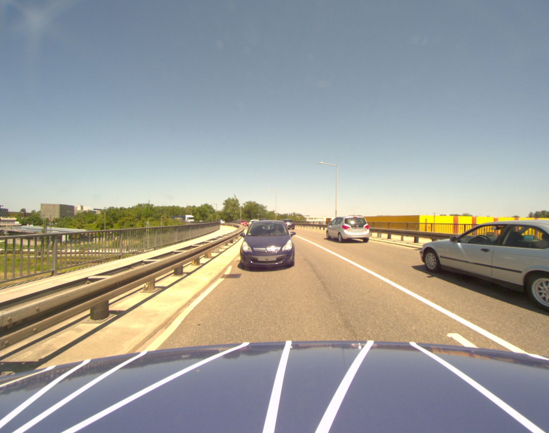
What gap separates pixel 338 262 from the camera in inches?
333

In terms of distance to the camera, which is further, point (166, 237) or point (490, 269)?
point (166, 237)

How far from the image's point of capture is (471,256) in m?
4.66

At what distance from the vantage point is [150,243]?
402 inches

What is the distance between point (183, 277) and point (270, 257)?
2379 mm

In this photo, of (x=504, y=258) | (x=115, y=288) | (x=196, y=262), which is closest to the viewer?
(x=115, y=288)

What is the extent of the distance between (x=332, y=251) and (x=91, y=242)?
8.82 metres

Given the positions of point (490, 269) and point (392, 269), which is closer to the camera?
point (490, 269)

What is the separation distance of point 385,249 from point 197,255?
29.5ft

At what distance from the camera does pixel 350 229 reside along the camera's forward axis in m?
12.8

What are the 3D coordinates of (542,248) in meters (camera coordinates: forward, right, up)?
(3.51, 4.20, -0.50)

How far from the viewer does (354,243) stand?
14851 millimetres

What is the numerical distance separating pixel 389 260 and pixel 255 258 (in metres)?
5.10

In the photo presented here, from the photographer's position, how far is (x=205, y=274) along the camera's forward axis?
7068 mm

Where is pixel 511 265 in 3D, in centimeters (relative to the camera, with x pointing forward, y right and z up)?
(378, 399, -82)

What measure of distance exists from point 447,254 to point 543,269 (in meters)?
2.11

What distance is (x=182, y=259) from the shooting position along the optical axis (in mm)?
6028

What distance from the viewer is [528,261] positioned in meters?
3.54

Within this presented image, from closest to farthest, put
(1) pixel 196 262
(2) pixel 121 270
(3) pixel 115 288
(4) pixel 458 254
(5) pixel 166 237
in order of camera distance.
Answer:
(3) pixel 115 288 < (4) pixel 458 254 < (1) pixel 196 262 < (2) pixel 121 270 < (5) pixel 166 237

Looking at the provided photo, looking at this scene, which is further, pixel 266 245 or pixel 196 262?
pixel 266 245

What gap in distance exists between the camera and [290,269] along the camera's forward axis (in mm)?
7694

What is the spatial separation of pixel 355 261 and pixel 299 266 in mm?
2125

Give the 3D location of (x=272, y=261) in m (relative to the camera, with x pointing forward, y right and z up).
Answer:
(6.83, -0.02, -1.29)
